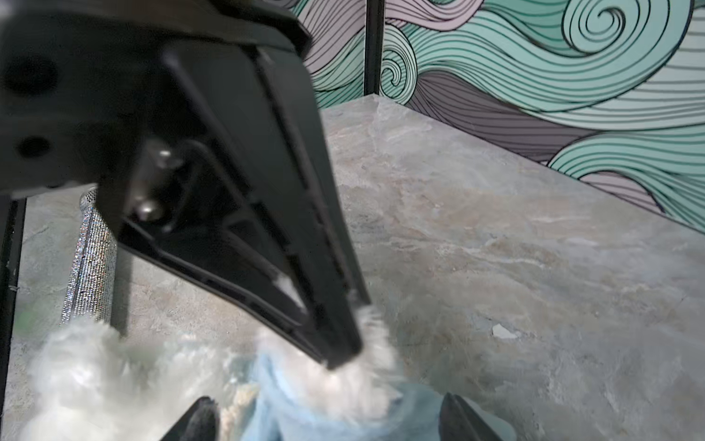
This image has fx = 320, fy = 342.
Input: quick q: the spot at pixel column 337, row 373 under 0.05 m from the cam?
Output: No.
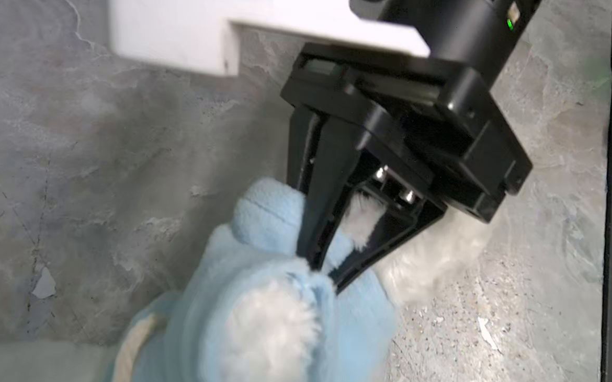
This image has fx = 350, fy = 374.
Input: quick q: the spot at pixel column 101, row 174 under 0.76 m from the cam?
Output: Yes.
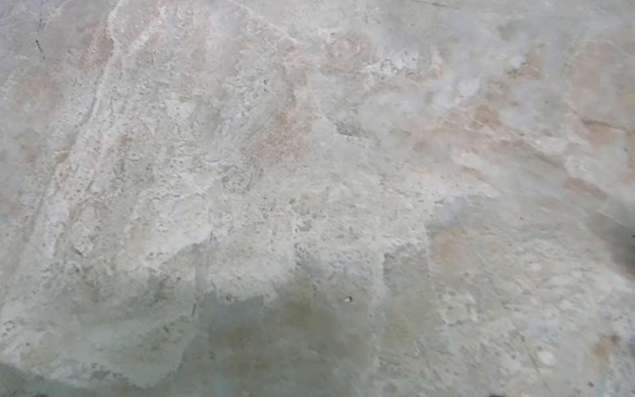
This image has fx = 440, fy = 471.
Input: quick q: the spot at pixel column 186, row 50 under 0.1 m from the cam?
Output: No.
